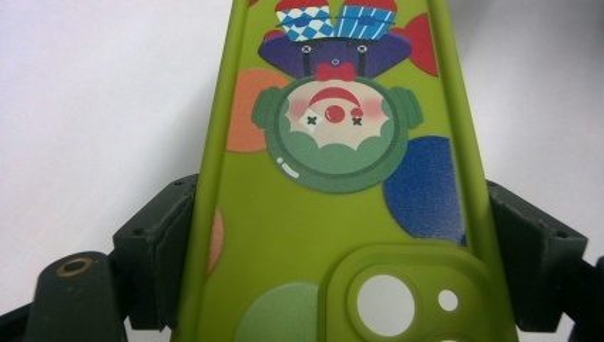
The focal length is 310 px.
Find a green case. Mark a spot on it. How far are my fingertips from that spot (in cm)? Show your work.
Where the fingertips would meet: at (328, 191), depth ≈ 11.4 cm
Green case: at (342, 252), depth ≈ 6.9 cm
Ahead = object depth − fingertip depth = 6.9 − 11.4 = -4.5 cm
Right of the fingertips ≈ 0.0 cm
Down from the fingertips ≈ 1.1 cm
Straight-line distance = √(ahead² + right² + down²) = √((-4.5)² + 0.0² + 1.1²) = 4.6 cm
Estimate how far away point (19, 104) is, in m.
0.191
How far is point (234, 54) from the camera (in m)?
0.091
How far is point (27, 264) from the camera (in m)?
0.159
